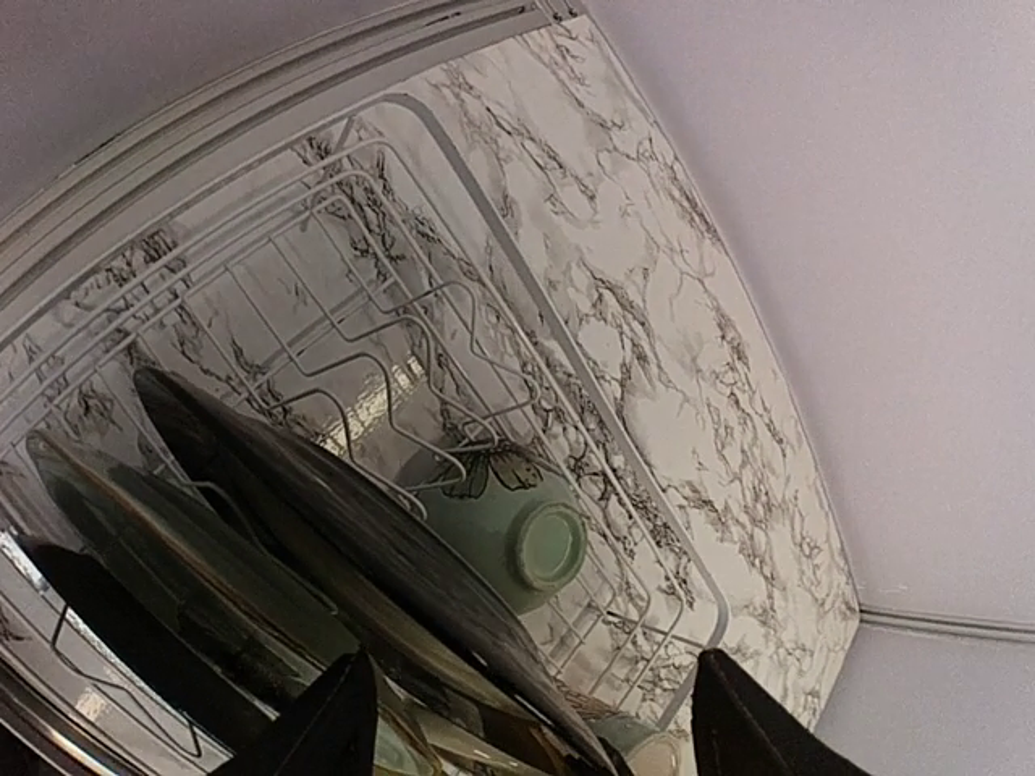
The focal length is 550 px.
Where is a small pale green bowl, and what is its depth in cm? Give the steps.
Position in the image: (511, 518)
Edge pixels: (466, 470), (573, 578)
Span in the image = √((573 - 466)² + (578 - 470)²) = 152 px
Physical span ≈ 8.8 cm
Depth = focal length · physical span / span in the image = 550 · 8.8 / 152 = 31.8 cm
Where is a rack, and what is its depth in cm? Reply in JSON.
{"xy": [358, 299], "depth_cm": 32.5}
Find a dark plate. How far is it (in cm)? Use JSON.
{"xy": [146, 645], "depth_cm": 13.2}
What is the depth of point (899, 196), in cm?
43.2
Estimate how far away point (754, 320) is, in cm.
61.5
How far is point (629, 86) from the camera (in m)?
0.501
